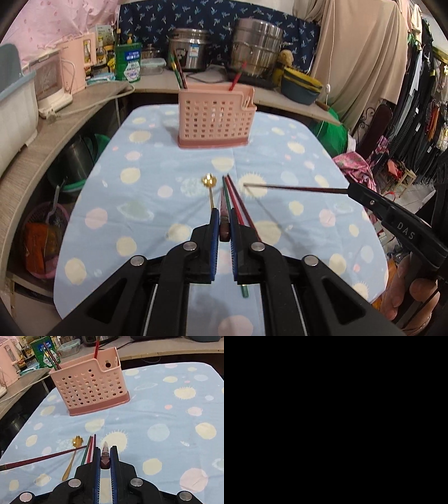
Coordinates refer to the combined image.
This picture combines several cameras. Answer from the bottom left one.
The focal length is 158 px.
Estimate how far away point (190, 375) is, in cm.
45.0
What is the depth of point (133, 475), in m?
0.08
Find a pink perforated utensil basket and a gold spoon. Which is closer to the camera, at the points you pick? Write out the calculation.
Pink perforated utensil basket: at (88, 386), depth ≈ 41.2 cm
Gold spoon: at (73, 457), depth ≈ 33.6 cm
Comparison: 33.6 < 41.2
Answer: gold spoon
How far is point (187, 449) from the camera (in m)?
0.26
